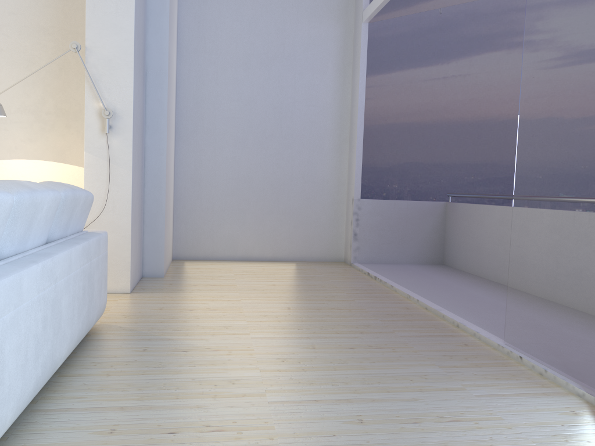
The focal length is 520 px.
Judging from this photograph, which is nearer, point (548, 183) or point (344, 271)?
point (548, 183)

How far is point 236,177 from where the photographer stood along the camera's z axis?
19.6ft

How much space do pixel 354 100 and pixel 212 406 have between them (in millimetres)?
4615

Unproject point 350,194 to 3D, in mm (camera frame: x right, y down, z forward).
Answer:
(619, -338, 6064)

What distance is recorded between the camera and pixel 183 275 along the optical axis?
4.91m

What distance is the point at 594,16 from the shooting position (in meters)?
2.28

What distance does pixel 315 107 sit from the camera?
6.07 meters

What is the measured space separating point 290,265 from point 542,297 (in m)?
3.47

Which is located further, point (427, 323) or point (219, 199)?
point (219, 199)

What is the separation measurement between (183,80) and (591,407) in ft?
16.5

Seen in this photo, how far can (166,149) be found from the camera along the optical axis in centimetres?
470

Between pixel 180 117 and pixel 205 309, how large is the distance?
294 centimetres

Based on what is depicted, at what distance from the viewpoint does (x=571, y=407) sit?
2.15 metres

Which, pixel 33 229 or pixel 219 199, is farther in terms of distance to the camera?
pixel 219 199

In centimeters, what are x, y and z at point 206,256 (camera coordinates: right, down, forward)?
(-106, 39, 599)

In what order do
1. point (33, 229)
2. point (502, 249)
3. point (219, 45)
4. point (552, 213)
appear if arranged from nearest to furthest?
point (33, 229) → point (552, 213) → point (502, 249) → point (219, 45)

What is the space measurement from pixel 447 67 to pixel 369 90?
156cm

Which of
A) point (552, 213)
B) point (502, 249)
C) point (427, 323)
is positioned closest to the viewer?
point (552, 213)

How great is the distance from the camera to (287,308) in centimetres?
374

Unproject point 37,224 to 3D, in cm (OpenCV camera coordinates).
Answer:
(-106, 1, 210)

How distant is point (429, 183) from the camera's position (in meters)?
8.94

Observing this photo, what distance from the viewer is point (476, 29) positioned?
8.33m

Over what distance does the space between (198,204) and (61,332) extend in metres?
3.86
